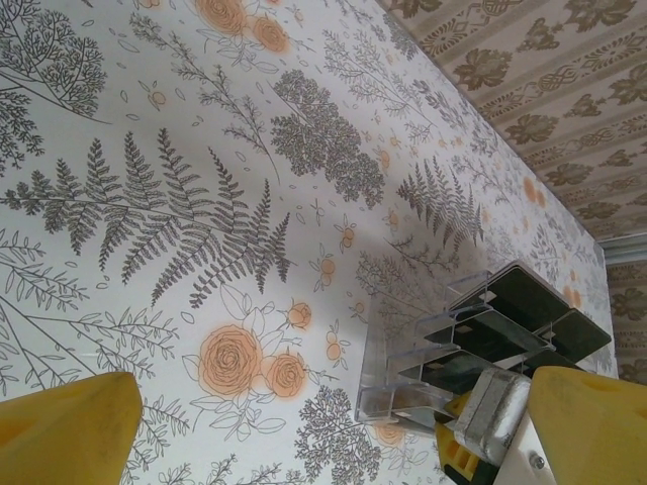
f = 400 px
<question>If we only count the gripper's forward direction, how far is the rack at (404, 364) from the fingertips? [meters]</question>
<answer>0.156 m.</answer>
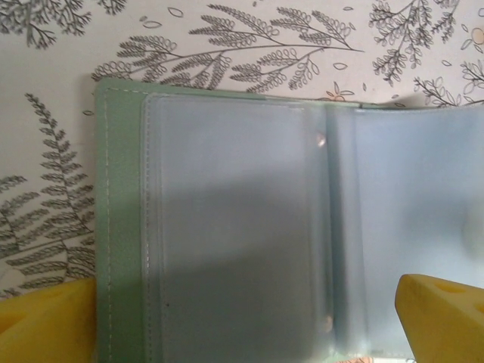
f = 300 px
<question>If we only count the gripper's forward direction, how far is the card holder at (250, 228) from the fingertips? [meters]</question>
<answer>0.017 m.</answer>
